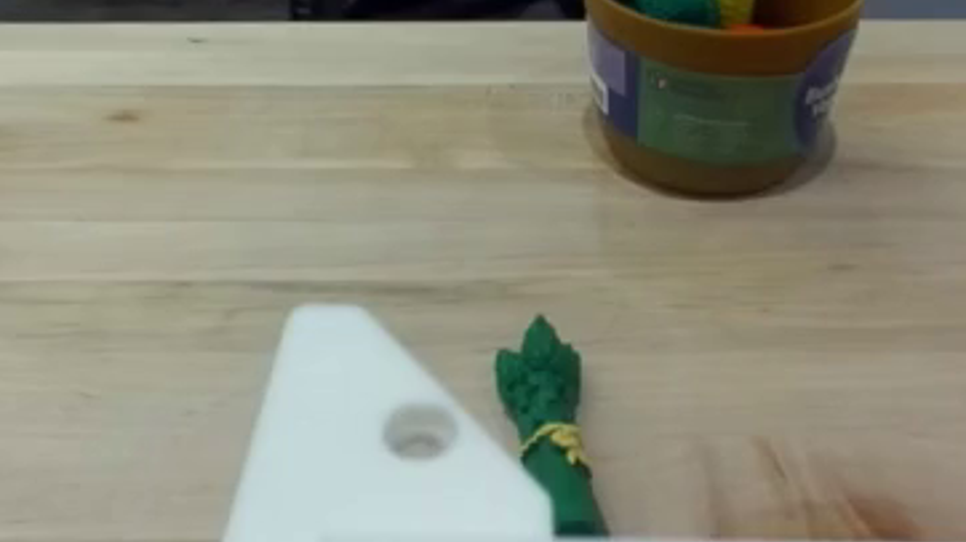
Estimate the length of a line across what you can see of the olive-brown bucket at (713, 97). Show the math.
Real size ≈ 12.1 cm
Edges: (591, 58), (844, 58)
Size in pixels = 844 - 591 = 253 px
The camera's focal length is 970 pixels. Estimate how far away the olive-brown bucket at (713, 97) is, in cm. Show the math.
Depth = focal length * real size / size in pixels = 970 * 12.1 / 253 = 46.4 cm
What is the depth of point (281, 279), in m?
0.45
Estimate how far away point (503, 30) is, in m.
0.65
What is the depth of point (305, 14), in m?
1.68
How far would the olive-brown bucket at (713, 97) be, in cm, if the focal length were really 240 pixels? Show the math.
Depth = focal length * real size / size in pixels = 240 * 12.1 / 253 = 11.5 cm
